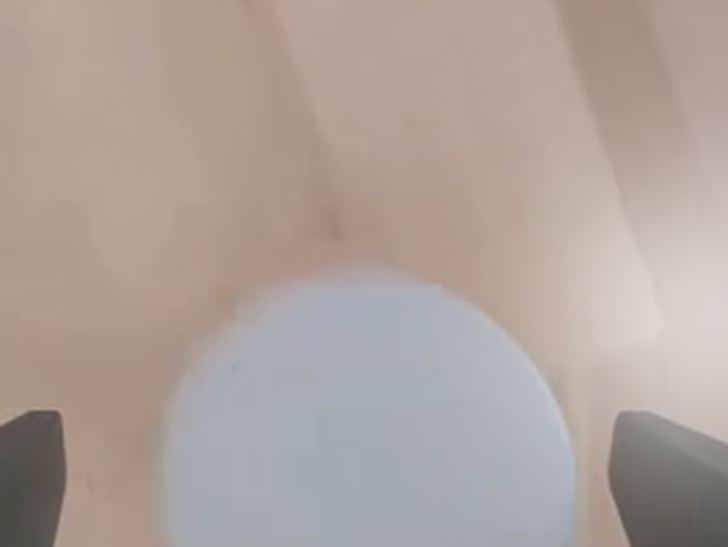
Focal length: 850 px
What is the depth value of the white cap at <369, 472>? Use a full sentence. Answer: Relative to the camera, the white cap at <369, 472> sits at a depth of 3.5 inches.
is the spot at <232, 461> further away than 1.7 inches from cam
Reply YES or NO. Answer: YES.
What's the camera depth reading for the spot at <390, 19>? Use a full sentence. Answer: Looking through the camera, the spot at <390, 19> is about 6.1 inches away.
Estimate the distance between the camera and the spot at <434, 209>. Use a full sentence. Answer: In camera coordinates, the spot at <434, 209> has a depth of 6.1 inches.
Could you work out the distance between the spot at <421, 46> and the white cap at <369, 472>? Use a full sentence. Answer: The real-world distance between the spot at <421, 46> and the white cap at <369, 472> is approximately 3.5 inches.
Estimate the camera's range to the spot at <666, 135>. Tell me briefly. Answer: The scene depth at the spot at <666, 135> is 6.1 inches.
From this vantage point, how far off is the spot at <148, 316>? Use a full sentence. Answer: The camera is separated from the spot at <148, 316> by 6.2 inches.
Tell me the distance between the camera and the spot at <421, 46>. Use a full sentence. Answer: The photo places the spot at <421, 46> at a depth of 6.1 inches.
